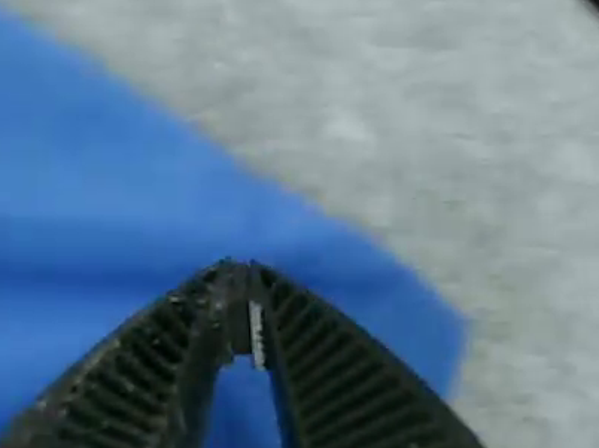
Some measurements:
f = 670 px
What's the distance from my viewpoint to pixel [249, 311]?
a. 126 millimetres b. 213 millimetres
a. 126 millimetres
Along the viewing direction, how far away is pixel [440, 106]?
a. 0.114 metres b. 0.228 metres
b. 0.228 metres
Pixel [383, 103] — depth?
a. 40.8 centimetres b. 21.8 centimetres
b. 21.8 centimetres
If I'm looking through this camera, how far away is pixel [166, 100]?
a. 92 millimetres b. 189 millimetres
b. 189 millimetres
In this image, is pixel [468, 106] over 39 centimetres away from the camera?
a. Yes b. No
b. No
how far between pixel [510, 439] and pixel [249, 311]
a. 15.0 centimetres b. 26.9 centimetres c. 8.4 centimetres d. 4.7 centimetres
a. 15.0 centimetres
